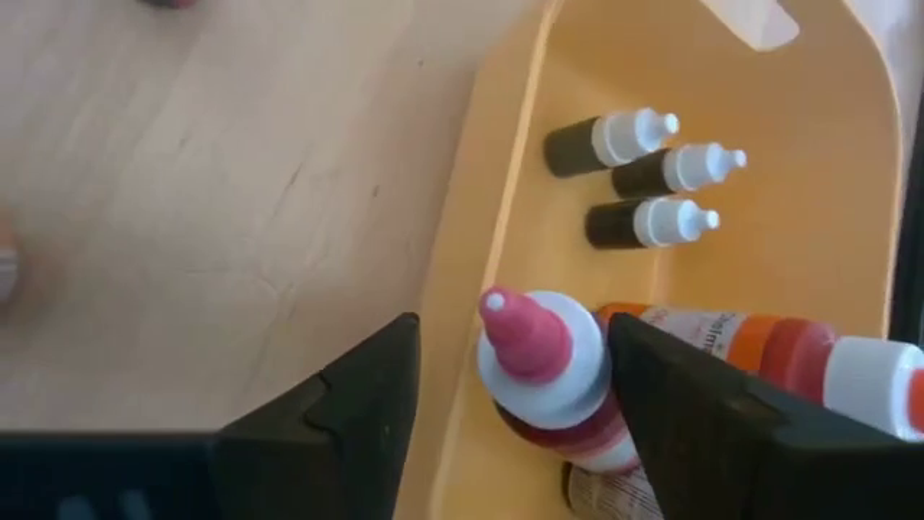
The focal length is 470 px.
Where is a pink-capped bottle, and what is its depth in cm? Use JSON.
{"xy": [542, 354], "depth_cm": 8.6}
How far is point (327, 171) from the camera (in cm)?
13.9
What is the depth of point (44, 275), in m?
0.105
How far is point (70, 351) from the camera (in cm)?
10.8
